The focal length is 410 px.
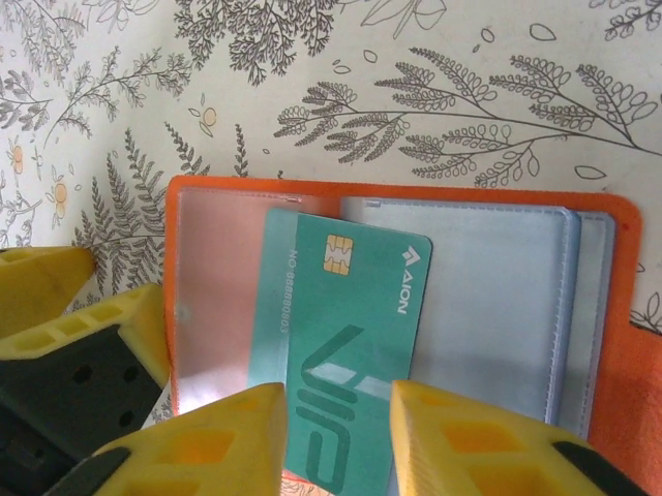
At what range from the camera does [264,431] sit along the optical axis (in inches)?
2.70

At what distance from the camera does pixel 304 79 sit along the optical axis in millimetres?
137

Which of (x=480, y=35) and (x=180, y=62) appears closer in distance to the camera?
(x=480, y=35)

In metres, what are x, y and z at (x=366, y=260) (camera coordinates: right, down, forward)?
(0.010, 0.004, 0.121)

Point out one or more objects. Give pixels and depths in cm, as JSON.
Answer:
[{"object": "teal credit card", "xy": [352, 311], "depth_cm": 12.3}]

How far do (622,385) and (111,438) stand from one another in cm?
15.8

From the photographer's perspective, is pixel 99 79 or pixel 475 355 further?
pixel 99 79

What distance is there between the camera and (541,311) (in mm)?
100

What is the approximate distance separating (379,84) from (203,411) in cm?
10.2

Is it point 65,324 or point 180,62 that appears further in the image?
point 180,62

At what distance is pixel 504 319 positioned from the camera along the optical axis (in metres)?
0.105

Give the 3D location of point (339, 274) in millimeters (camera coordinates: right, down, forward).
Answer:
(2, 8, 125)

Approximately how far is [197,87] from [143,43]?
43mm

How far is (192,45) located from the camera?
0.165m

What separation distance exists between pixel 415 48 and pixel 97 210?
177 mm

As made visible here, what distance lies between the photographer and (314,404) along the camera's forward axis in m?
0.129

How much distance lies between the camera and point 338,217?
0.126m

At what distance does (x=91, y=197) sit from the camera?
0.211 m
